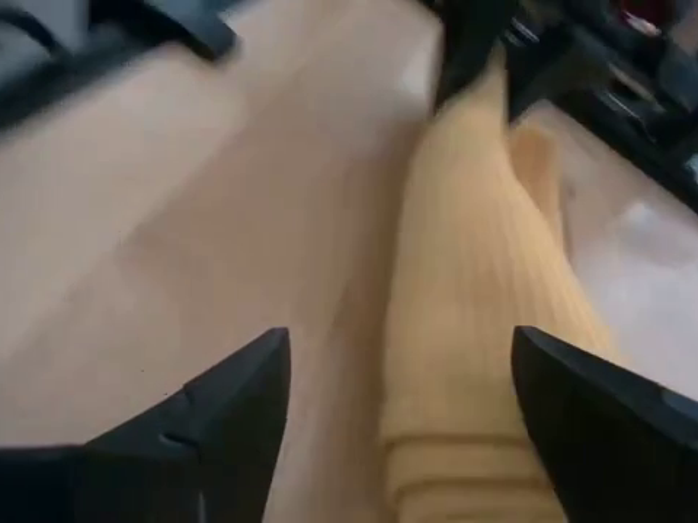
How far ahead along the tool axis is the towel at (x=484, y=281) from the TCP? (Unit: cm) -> 4.1 cm
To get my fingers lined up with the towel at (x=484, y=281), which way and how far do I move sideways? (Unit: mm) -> Right 30 mm
